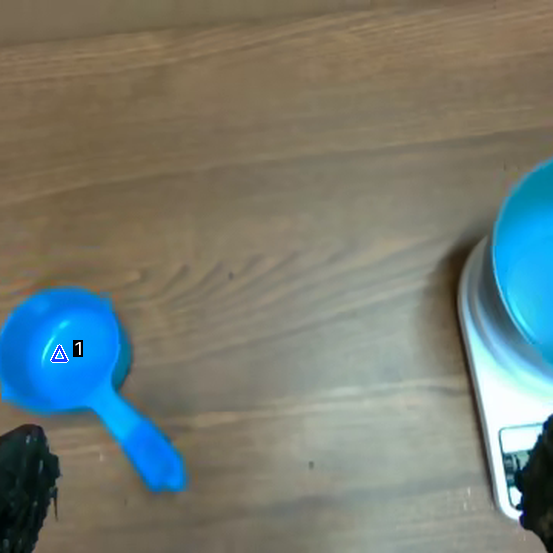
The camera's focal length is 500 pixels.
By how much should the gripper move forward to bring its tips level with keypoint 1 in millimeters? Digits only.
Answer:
249
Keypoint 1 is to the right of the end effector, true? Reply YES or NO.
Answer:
NO
